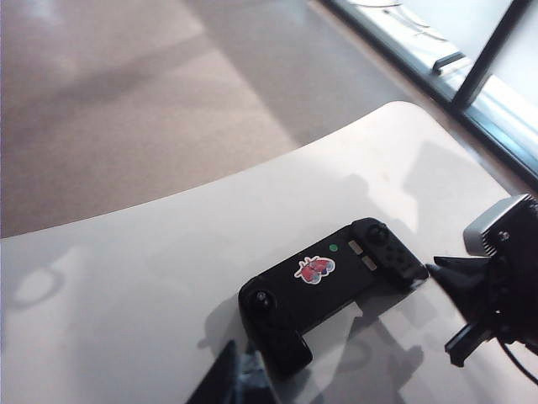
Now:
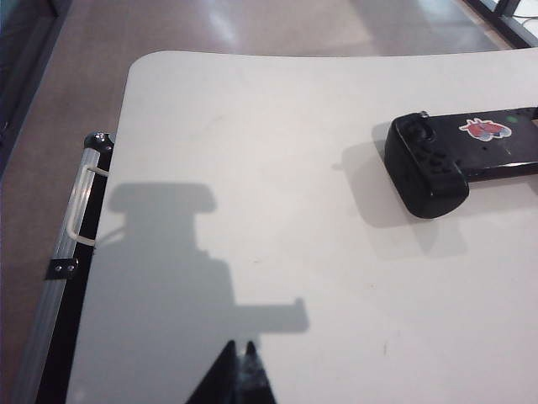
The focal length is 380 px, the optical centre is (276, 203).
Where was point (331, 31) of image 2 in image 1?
[161, 24]
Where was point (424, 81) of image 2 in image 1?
[259, 202]
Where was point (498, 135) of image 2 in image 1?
[325, 273]
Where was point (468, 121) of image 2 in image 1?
[300, 264]
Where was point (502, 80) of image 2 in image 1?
[322, 179]
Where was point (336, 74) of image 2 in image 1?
[178, 219]
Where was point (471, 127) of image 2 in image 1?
[303, 271]
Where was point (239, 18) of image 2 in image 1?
[52, 25]
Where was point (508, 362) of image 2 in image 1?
out of view
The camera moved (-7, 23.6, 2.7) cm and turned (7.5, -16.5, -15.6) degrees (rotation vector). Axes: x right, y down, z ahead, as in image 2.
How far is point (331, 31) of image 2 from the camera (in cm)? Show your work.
In image 1: (161, 24)
Lens distortion: small
Without the rotation = (161, 24) rotated by (-7.5, 16.5, 15.6) degrees = (317, 77)
Parallax in y = 77 − 31 = 46 px
Pixels from centre = 77 − 203 = -126 px
Depth = (focal length × move down − pixels from centre × move ahead) ÷ parallax = (380 × 23.6 − (-126) × 2.7) ÷ 46 = (8968 − (-340.2)) ÷ 46 = 9308.2 ÷ 46 = 202.4 cm
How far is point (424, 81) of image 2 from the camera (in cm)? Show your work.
In image 1: (259, 202)
Lens distortion: small
Without the rotation = (259, 202) rotated by (-7.5, 16.5, 15.6) degrees = (363, 263)
Parallax in y = 263 − 81 = 182 px
Pixels from centre = 263 − 203 = 60 px
Depth = (focal length × move down − pixels from centre × move ahead) ÷ parallax = (380 × 23.6 − 60 × 2.7) ÷ 182 = (8968 − 162) ÷ 182 = 8806 ÷ 182 = 48.4 cm
